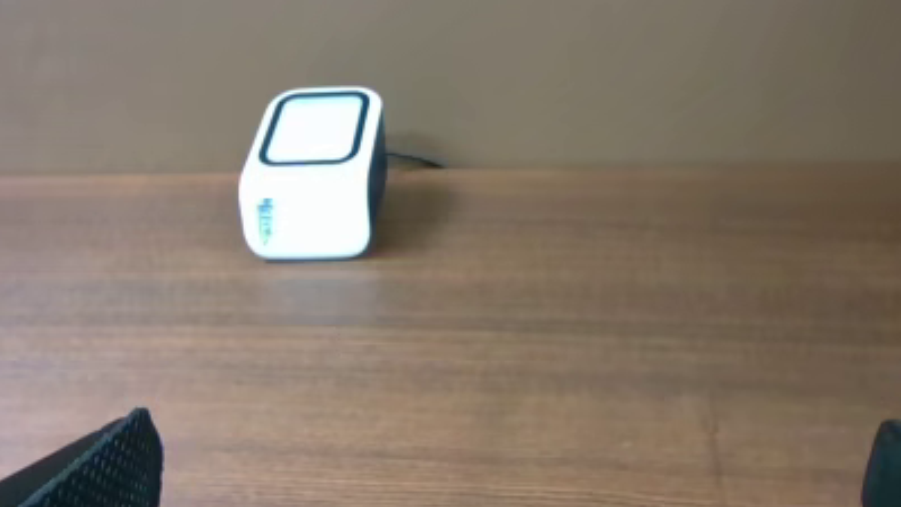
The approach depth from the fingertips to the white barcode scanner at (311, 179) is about 377 mm.
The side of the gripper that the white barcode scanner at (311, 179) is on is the left.
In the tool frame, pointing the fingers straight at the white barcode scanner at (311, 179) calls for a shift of 138 mm left and 128 mm down.
